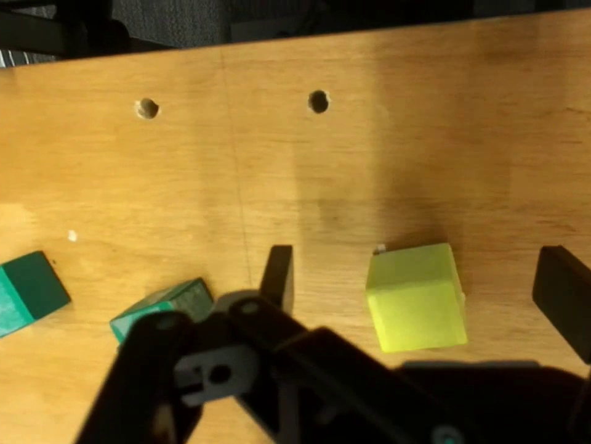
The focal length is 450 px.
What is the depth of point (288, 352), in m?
0.090
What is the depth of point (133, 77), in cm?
20.4
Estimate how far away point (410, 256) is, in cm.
18.4
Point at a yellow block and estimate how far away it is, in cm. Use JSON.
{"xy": [418, 308], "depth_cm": 16.6}
